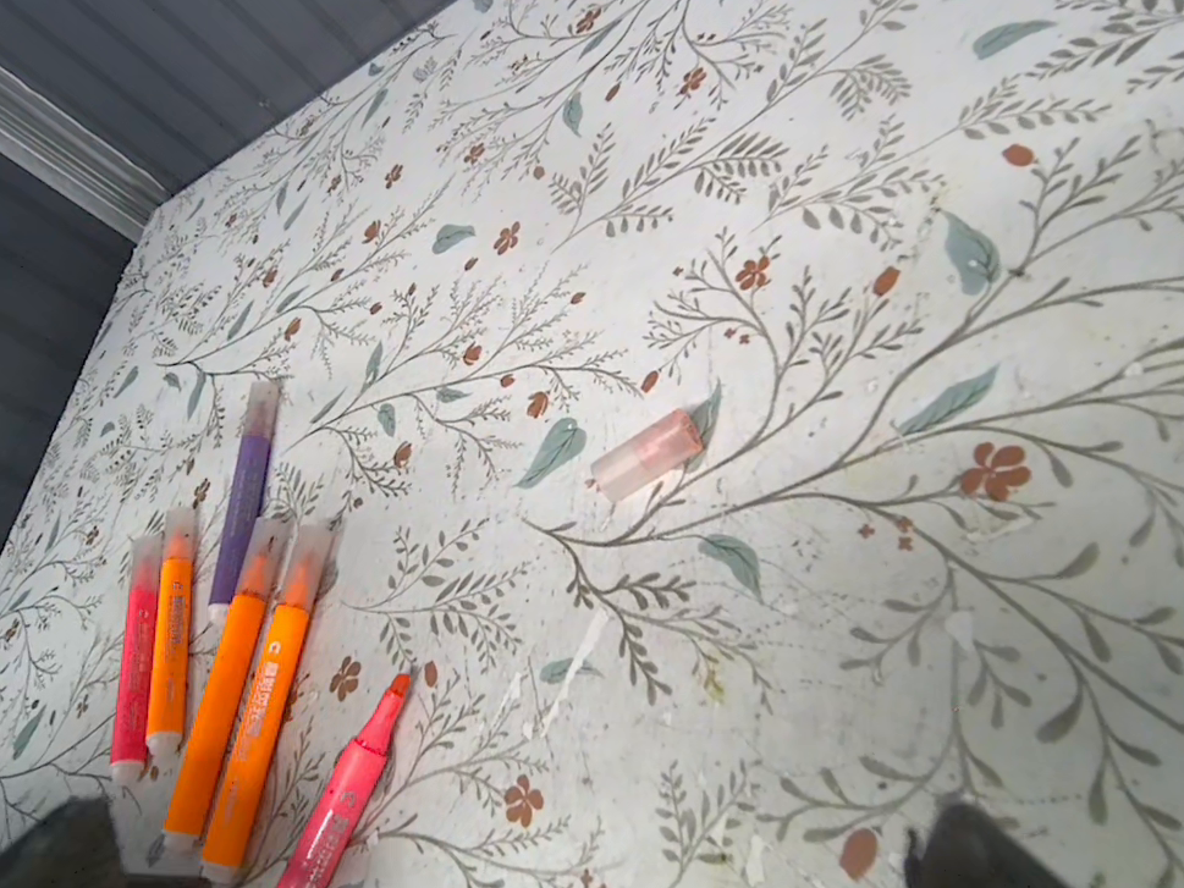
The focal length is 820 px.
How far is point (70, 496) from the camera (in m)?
0.609
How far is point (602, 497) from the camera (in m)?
0.289
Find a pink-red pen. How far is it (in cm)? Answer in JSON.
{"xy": [359, 768], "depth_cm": 28.9}
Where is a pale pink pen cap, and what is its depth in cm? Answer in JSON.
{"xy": [670, 442], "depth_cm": 26.4}
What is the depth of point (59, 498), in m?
0.622
